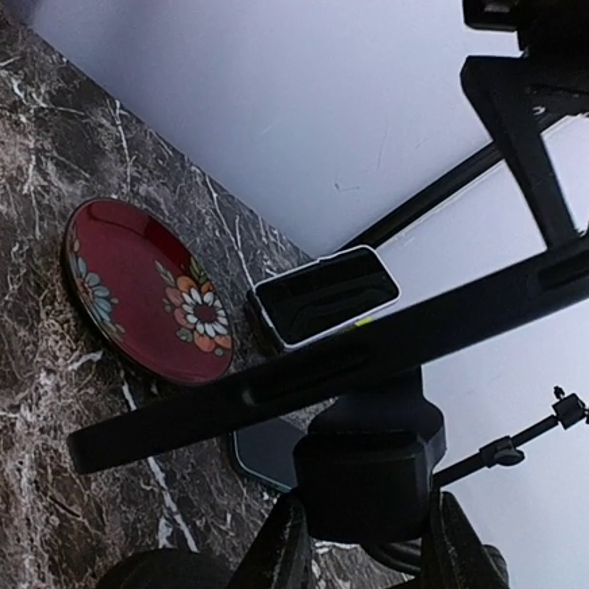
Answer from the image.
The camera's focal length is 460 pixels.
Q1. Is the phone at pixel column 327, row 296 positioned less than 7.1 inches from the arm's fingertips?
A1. no

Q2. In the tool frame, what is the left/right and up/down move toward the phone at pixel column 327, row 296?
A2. 1.5 inches left, 5.1 inches down

